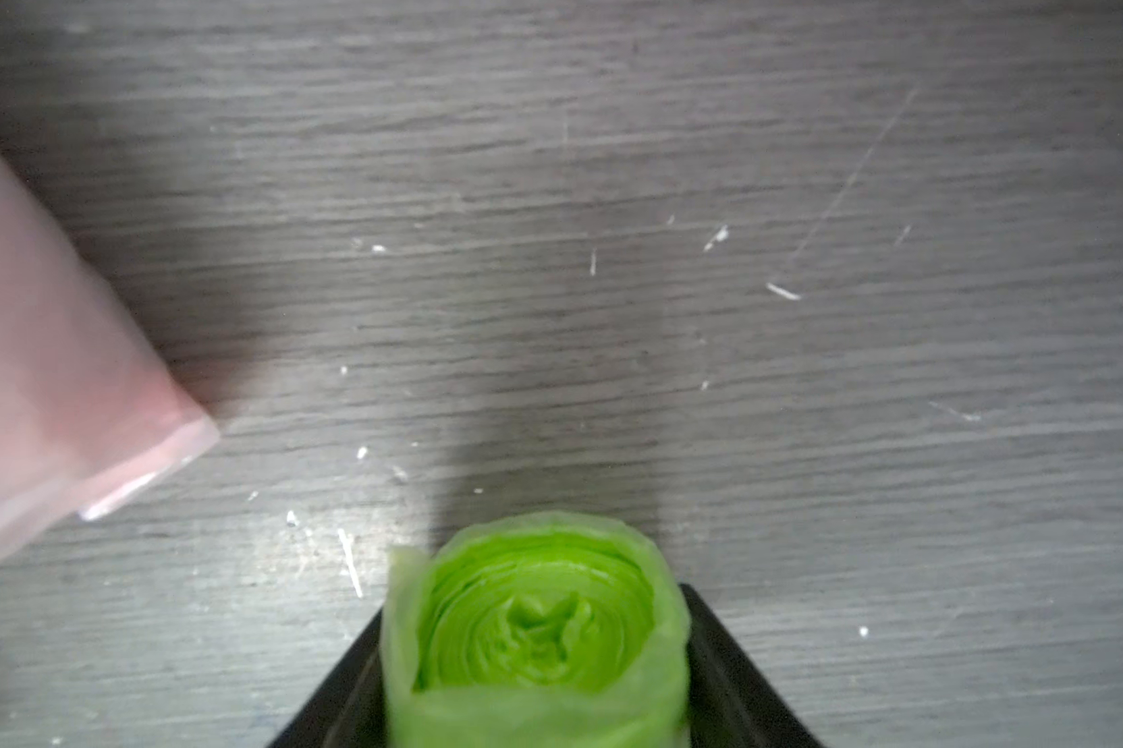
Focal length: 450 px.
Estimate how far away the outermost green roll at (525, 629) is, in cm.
7.8
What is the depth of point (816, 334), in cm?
9.5
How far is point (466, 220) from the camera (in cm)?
8.9
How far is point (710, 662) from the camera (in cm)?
7.3
